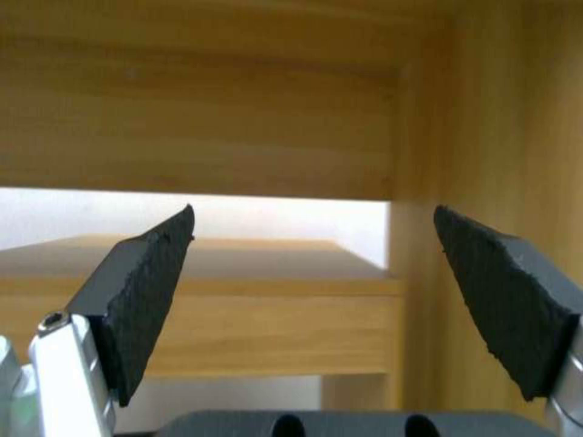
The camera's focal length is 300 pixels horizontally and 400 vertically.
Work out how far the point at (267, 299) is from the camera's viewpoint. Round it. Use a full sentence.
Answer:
In this image, the depth of the point at (267, 299) is roughly 0.36 m.
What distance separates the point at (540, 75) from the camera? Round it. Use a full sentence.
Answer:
The point at (540, 75) appears at a camera distance of 0.27 m.
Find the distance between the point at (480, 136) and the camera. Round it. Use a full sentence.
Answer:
Looking through the camera, the point at (480, 136) is about 0.34 m away.
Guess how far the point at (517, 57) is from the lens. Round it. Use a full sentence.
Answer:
Relative to the camera, the point at (517, 57) sits at a depth of 0.29 m.
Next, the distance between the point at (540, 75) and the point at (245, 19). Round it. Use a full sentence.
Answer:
A string stretched from the point at (540, 75) to the point at (245, 19) would measure 0.39 m.
